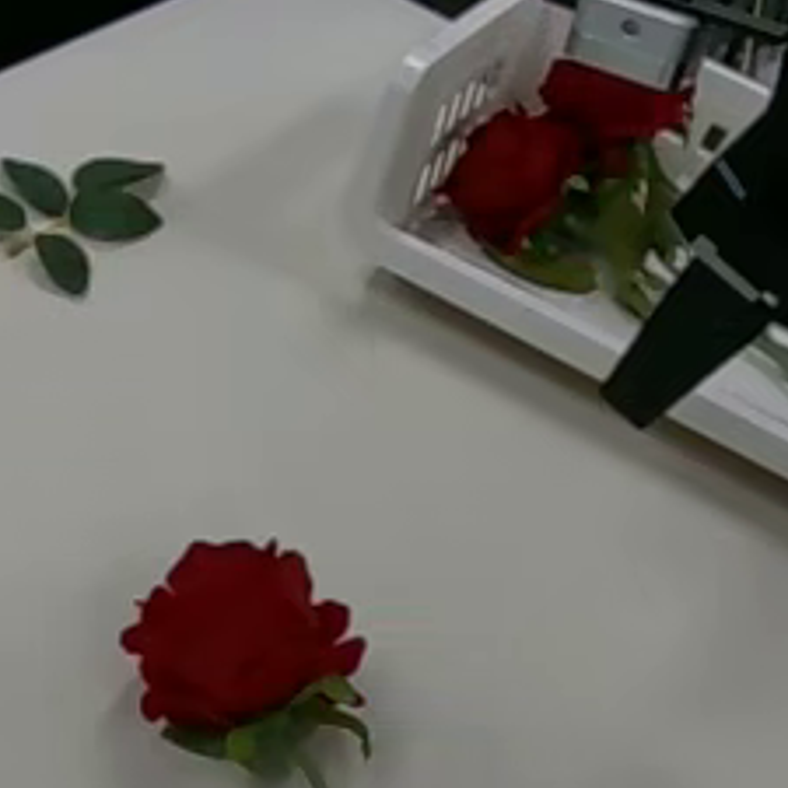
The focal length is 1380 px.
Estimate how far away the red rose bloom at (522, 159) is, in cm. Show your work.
True span ≈ 8.0 cm
Edge pixels: (476, 236), (548, 116)
Span in the image = √((548 − 476)² + (236 − 116)²) = 140 px
Depth = focal length × true span ÷ span in the image = 1380 × 8.0 ÷ 140 = 78.9 cm
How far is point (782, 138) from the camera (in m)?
0.42
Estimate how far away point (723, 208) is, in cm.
42.8
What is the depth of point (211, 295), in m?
0.73
